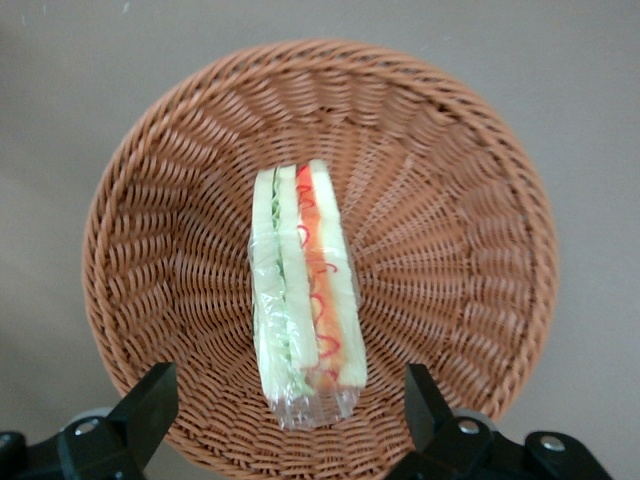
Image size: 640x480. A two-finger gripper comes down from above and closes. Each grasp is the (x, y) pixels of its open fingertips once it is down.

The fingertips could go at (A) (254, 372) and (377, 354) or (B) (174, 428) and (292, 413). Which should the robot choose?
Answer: A

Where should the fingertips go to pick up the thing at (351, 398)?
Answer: [[232, 343], [383, 313]]

